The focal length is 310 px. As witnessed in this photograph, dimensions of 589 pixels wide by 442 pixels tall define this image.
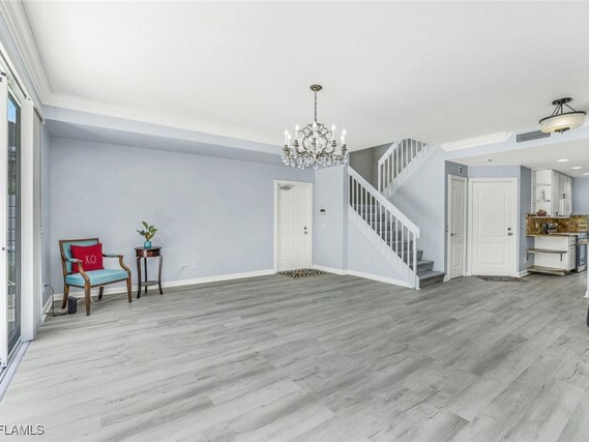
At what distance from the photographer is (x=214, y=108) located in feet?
13.7

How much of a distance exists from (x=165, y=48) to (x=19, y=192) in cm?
214

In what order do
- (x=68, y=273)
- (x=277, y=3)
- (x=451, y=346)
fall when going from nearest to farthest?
(x=277, y=3), (x=451, y=346), (x=68, y=273)

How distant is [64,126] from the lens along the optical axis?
4186mm

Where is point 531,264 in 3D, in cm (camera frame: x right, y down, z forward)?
(543, 100, 692)

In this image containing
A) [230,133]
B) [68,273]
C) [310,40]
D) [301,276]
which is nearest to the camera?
[310,40]

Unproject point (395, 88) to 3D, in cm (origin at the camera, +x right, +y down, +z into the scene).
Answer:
(114, -148, 343)

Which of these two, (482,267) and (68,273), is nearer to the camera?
(68,273)

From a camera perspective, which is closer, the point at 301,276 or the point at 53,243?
the point at 53,243

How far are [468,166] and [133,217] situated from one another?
6.66m

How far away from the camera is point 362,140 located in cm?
564

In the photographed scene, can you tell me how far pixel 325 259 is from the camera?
7107 mm

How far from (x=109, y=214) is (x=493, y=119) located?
6066 mm

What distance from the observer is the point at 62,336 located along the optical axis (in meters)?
3.34

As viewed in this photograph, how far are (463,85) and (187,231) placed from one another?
4814 millimetres

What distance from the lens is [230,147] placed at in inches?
207

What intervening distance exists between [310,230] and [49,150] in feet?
16.3

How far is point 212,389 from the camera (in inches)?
91.8

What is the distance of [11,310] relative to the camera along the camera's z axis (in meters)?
3.17

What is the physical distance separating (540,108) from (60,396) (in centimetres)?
576

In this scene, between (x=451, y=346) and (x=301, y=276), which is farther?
(x=301, y=276)

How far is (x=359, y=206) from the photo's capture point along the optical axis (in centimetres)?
664

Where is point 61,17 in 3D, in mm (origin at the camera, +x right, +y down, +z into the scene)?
(-1731, -1518, 2355)
